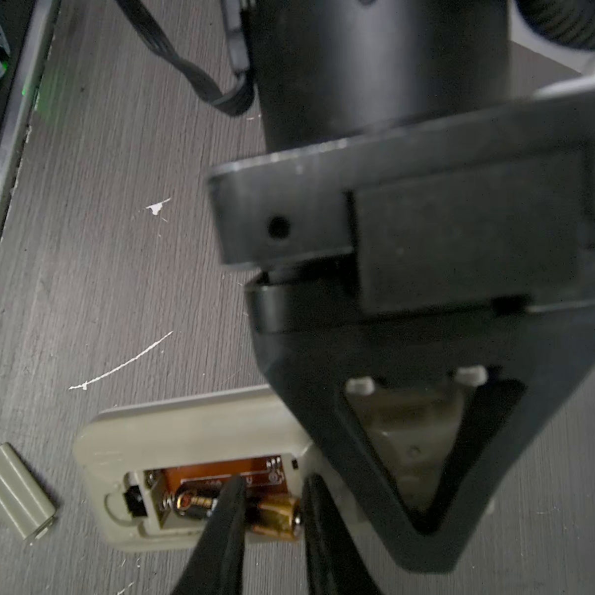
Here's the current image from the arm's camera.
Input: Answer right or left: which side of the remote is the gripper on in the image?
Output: right
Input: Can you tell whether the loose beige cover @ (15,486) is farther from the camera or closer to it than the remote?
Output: farther
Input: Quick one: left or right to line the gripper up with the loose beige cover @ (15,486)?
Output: left
